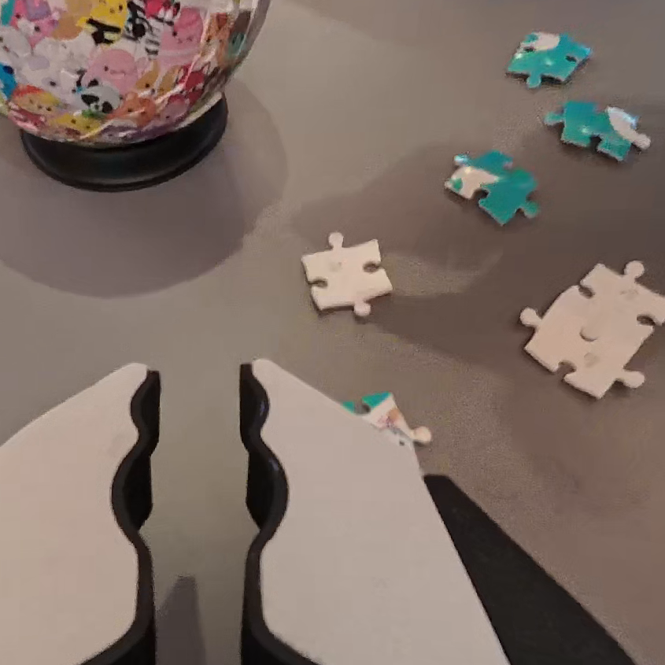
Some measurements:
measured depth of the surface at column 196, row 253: 24.6 cm
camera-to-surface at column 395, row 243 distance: 25.9 cm
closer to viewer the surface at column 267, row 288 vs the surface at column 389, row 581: the surface at column 389, row 581
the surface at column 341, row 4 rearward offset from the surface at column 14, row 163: 7.8 cm
